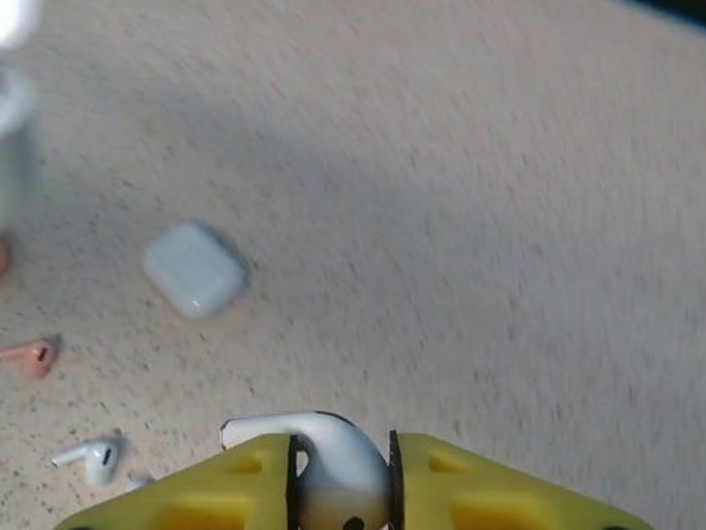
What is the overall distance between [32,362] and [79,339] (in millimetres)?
27

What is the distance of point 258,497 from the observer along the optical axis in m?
0.070

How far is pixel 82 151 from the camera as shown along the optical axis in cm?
39.7

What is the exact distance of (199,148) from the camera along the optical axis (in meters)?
0.405

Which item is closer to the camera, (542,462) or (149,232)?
(542,462)

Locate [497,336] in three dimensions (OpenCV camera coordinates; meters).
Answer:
(0.085, 0.042, 0.351)

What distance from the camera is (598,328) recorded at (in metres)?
0.358

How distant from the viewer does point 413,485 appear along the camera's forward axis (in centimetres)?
7.3

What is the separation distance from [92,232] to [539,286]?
28.3cm

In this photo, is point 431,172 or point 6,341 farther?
point 431,172

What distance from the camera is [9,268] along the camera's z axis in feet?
1.150

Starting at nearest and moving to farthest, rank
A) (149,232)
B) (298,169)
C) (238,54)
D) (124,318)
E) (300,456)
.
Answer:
(300,456), (124,318), (149,232), (298,169), (238,54)

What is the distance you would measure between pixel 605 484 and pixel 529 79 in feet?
0.977

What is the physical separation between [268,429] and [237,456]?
1.4 centimetres

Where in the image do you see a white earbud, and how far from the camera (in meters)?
(333, 461), 0.084 meters

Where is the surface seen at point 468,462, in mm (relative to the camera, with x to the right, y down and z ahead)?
(15, 26, 79)

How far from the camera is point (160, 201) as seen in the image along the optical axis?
0.382 m

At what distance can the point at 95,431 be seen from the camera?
0.309 metres
